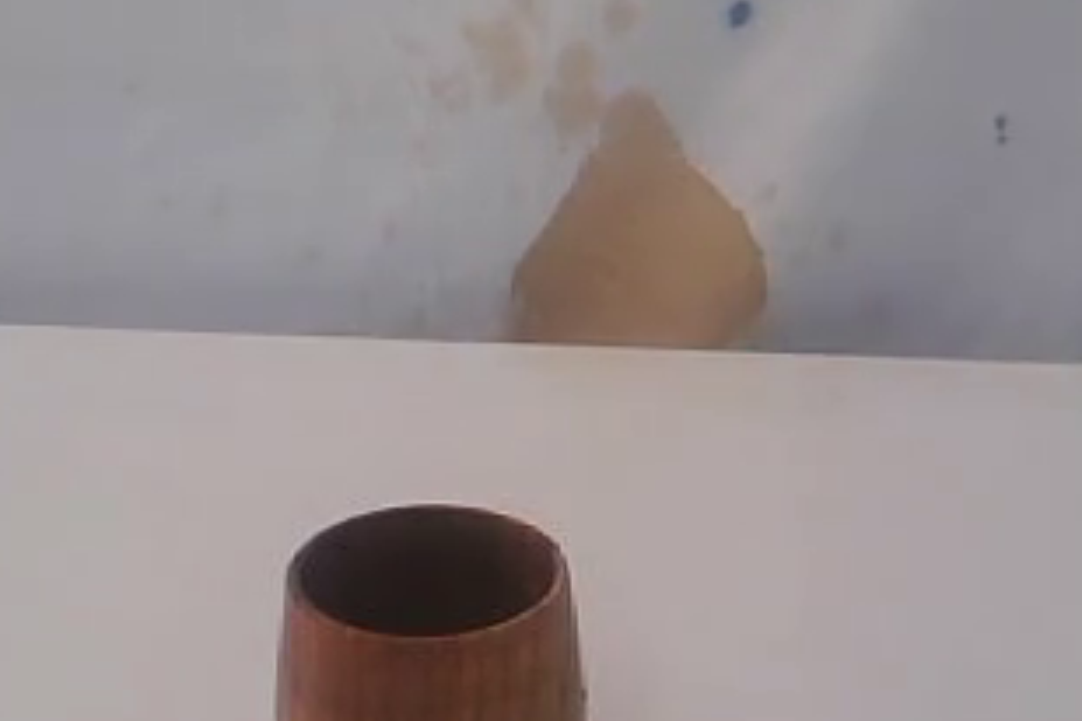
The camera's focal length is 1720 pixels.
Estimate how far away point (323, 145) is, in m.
0.692
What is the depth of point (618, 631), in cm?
51.2
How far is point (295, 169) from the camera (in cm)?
69.7
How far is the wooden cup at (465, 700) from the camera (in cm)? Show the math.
Actual size ≈ 7.0 cm
Edge pixels: (278, 700), (583, 700)
Apparent size = 583 − 278 = 305 px
Distance = focal length × actual size / apparent size = 1720 × 7.0 / 305 = 39.5 cm
